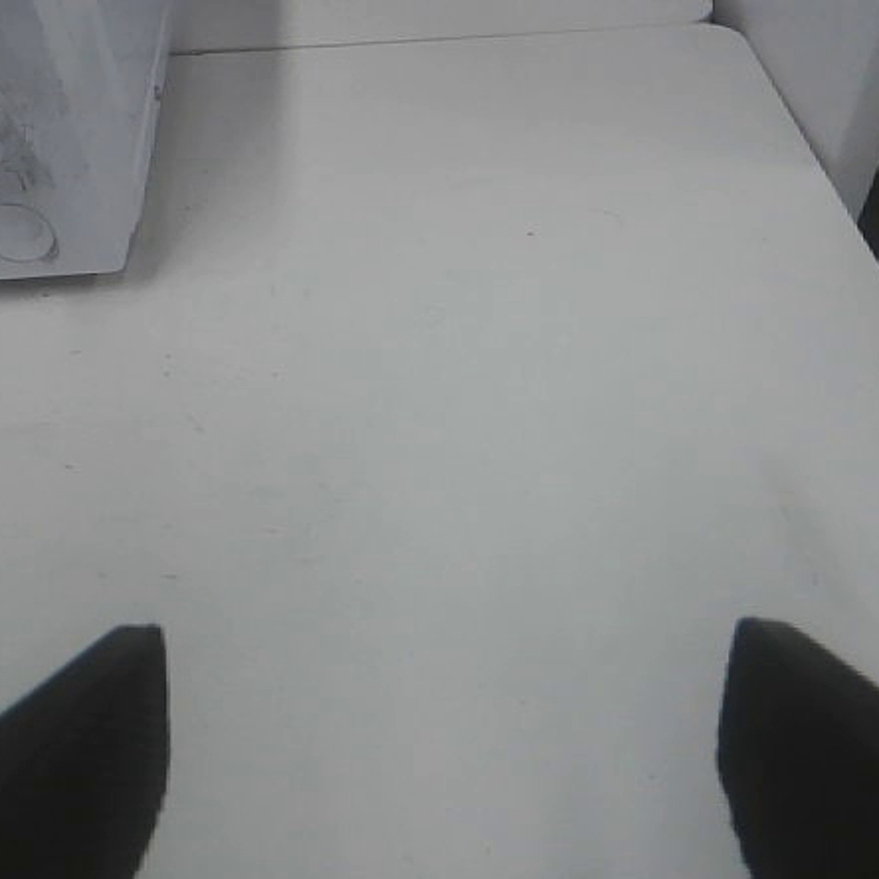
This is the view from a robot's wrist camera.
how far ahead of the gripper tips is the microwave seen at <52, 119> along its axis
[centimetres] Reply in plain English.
Estimated 36.8cm.
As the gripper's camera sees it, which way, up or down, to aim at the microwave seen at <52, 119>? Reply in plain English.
Up, as the camera sees it.
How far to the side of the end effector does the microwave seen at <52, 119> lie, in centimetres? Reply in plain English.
For the microwave seen at <52, 119>: 16.7cm to the left.
